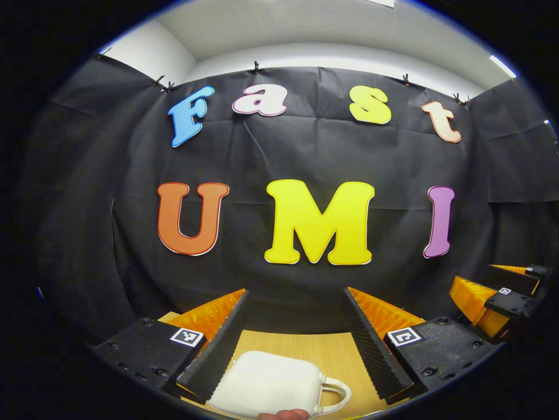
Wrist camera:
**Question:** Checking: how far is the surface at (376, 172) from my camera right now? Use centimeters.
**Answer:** Close to 53.5 cm.

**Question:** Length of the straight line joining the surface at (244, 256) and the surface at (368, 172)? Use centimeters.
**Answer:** 49.3 cm

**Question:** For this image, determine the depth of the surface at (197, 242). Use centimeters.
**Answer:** 55.8 cm or so.

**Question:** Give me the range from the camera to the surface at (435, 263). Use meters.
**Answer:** Maybe 0.478 m.

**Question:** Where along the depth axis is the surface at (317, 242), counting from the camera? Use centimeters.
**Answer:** About 52.3 cm.

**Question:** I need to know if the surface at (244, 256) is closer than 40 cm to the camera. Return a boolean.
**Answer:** false

